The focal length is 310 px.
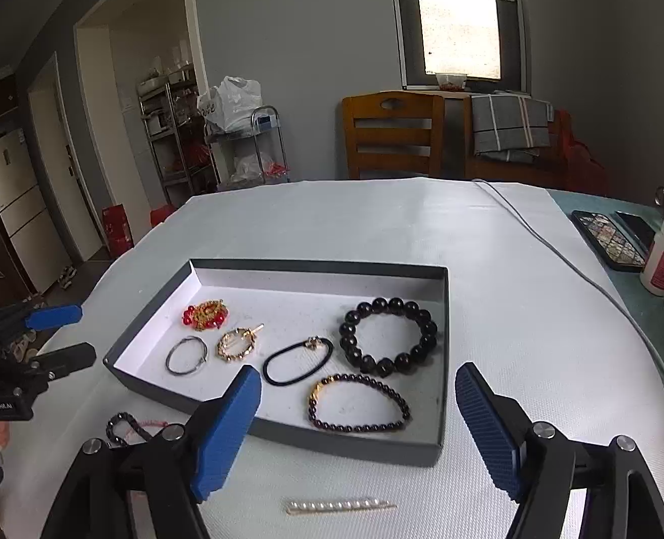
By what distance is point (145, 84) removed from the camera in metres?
1.800

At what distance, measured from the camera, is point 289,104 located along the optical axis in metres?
1.215

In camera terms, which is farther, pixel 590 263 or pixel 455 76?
pixel 455 76

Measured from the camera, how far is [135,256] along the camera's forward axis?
0.499 metres

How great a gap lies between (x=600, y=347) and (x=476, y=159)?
38.38 inches

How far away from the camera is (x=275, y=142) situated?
4.175 feet

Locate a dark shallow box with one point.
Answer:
[440, 313]

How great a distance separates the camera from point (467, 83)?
38.93 inches

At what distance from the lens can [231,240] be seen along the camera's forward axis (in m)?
0.471

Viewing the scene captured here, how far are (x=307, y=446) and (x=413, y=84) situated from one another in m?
1.367

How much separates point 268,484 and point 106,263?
300.7cm

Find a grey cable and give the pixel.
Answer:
(591, 283)

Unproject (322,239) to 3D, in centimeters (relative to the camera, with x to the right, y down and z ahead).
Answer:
(-1.3, -4.1, 42.3)

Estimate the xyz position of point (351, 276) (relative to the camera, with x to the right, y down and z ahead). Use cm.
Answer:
(1.8, 0.7, 30.0)

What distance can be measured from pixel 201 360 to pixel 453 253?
0.302m

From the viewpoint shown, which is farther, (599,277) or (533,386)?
(599,277)

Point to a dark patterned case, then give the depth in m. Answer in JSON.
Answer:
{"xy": [611, 243], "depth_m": 0.306}

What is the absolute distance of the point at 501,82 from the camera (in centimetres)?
101.0

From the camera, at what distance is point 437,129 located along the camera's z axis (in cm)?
102.6

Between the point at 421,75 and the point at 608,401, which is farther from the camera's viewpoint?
the point at 421,75

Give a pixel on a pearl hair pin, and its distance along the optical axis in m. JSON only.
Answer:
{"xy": [339, 506], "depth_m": 0.148}
